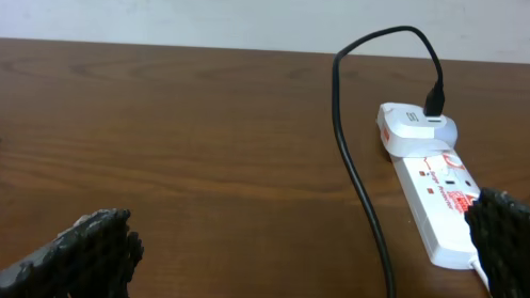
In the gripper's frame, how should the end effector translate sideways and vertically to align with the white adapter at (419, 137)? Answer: Shift 12.5 centimeters to the right and 9.4 centimeters down.
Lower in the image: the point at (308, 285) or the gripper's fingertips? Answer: In the image, the point at (308, 285) appears lower than the gripper's fingertips.
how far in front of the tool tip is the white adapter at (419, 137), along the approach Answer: 21.6 centimeters along the approach axis.
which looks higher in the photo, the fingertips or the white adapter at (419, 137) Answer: In the photo, the white adapter at (419, 137) appears higher than the fingertips.
